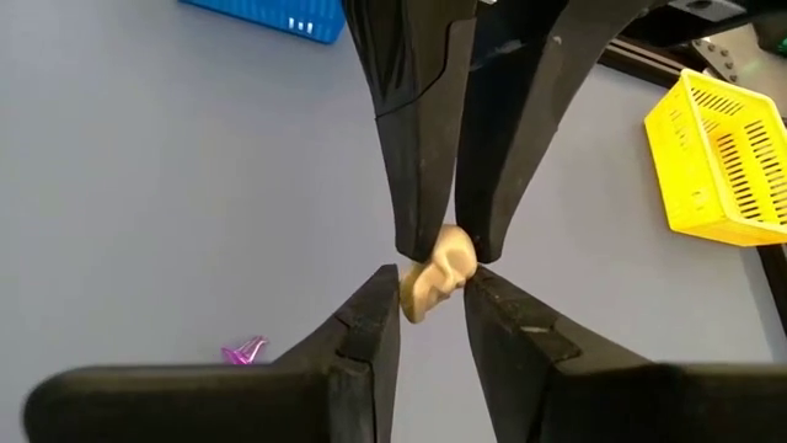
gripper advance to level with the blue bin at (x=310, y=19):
9.4 inches.
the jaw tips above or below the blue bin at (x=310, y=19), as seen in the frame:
Below.
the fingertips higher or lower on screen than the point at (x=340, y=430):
Higher.
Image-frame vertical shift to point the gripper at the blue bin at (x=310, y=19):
Up.
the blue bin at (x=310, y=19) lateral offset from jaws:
Left: 2.9 inches.
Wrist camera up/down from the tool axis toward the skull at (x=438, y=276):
Up.
